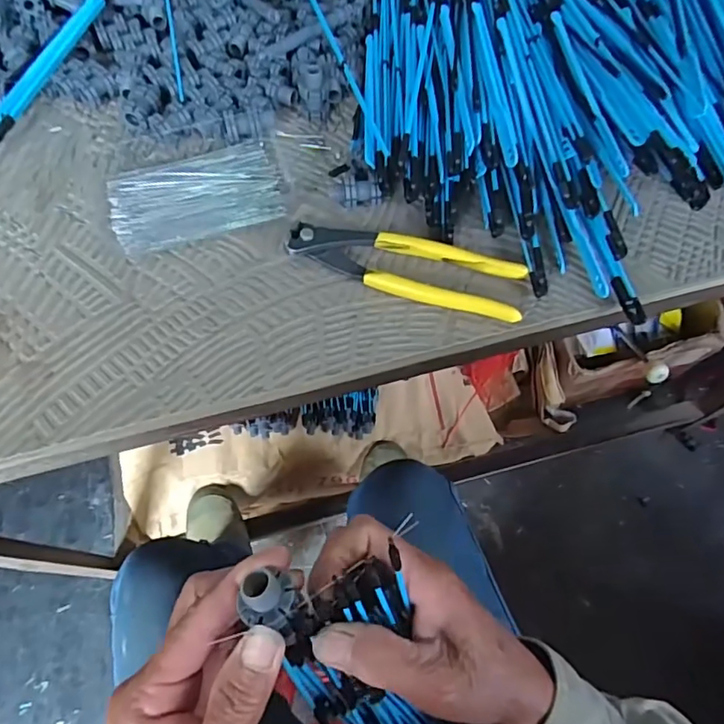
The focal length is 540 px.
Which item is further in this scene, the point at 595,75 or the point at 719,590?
the point at 719,590

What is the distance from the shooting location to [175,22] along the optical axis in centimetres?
45.7

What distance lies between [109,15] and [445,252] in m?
0.364

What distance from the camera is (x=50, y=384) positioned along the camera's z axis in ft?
1.119

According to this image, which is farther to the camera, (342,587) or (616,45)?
(616,45)

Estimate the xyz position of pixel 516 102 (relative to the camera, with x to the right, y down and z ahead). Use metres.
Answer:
(0.110, -0.185, 0.382)

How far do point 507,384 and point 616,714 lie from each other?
0.759 meters

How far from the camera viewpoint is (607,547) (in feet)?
3.320

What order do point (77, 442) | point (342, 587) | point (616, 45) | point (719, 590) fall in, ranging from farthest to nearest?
point (719, 590), point (616, 45), point (77, 442), point (342, 587)

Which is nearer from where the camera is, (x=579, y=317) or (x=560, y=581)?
(x=579, y=317)

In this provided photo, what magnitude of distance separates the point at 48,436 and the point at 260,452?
0.573m

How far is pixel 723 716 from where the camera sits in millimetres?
857

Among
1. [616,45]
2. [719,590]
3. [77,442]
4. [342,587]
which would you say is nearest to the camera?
[342,587]

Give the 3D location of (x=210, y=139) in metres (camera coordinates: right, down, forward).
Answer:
(-0.120, -0.175, 0.424)

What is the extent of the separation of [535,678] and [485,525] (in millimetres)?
792

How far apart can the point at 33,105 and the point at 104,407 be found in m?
0.283

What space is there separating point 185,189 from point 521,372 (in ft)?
2.471

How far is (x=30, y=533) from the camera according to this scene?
1010 millimetres

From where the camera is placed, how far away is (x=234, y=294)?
37.1 centimetres

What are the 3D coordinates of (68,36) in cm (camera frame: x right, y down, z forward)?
(-24.1, -26.7, 44.1)

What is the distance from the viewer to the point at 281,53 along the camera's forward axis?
444mm

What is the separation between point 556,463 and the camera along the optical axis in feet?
3.471

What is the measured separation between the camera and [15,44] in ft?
1.493
